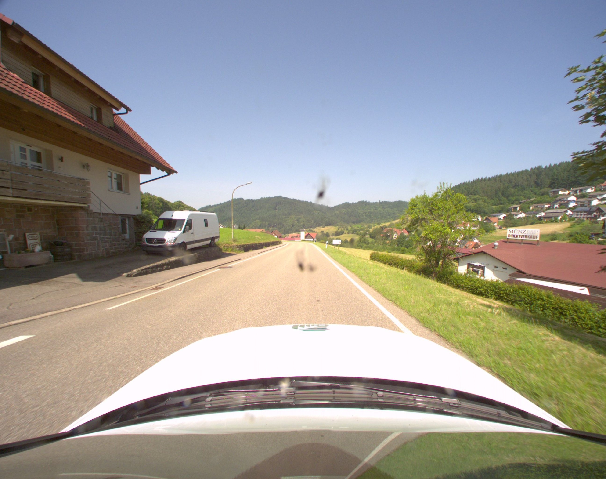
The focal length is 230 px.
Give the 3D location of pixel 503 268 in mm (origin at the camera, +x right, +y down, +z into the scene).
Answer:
(24843, 3814, 28674)

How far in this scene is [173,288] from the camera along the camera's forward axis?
24.0 feet

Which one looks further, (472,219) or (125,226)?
(472,219)

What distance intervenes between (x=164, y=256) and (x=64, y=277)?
4.65 m

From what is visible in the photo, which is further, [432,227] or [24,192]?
[432,227]

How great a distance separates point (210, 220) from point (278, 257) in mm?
5845

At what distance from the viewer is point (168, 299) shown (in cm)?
597

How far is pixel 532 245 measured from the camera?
32172mm

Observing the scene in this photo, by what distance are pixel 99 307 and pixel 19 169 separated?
6202 mm

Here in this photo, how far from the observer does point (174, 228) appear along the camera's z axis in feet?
42.0

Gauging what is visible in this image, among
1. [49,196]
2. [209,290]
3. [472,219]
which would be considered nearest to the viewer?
[209,290]

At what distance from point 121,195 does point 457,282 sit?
90.1ft

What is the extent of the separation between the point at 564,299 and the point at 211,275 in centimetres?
2086

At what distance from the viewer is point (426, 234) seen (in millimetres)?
17694

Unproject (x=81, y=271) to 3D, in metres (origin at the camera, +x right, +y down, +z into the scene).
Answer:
(-8.31, 1.20, 8.34)

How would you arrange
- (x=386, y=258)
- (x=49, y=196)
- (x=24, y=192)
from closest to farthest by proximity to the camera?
(x=24, y=192) < (x=49, y=196) < (x=386, y=258)

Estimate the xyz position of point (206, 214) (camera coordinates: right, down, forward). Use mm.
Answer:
(-7327, -1691, 16525)

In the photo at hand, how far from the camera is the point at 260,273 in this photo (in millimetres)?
9898

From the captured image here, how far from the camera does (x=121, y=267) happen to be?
366 inches

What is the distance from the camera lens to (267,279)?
855 cm

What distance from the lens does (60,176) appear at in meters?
8.74

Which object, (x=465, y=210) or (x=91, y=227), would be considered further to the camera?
(x=465, y=210)

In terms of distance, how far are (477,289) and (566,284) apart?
9.12 metres
